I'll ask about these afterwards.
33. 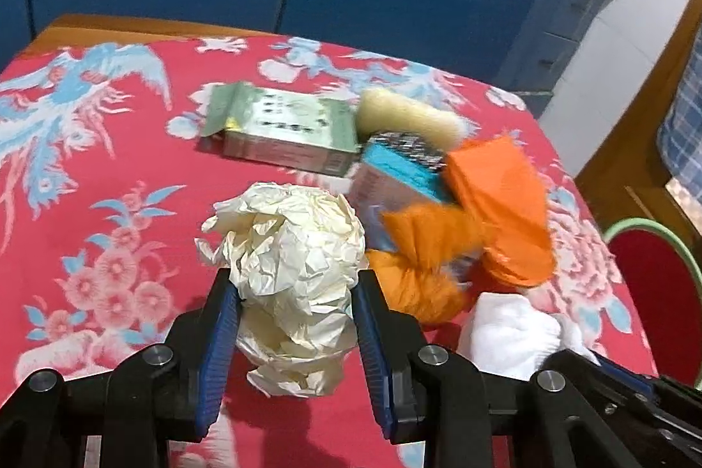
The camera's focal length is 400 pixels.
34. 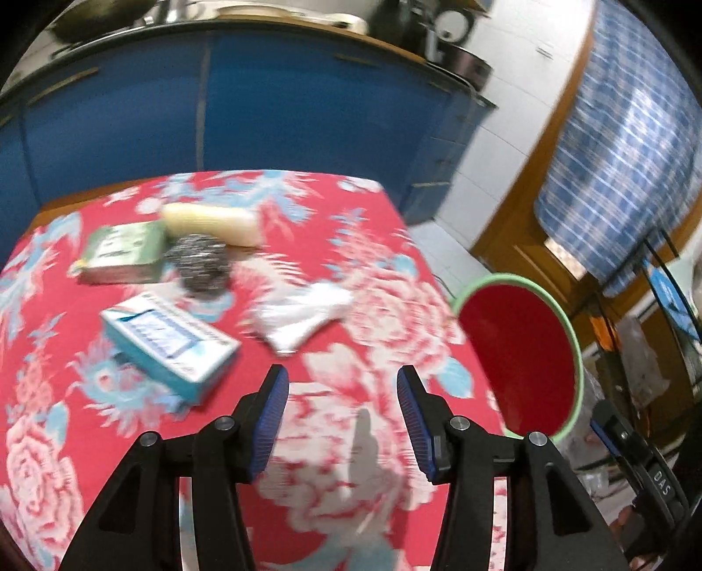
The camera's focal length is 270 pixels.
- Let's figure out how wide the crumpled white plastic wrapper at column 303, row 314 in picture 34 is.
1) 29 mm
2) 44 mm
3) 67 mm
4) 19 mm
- 3
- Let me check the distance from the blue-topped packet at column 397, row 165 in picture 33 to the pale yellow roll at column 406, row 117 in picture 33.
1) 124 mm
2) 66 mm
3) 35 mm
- 2
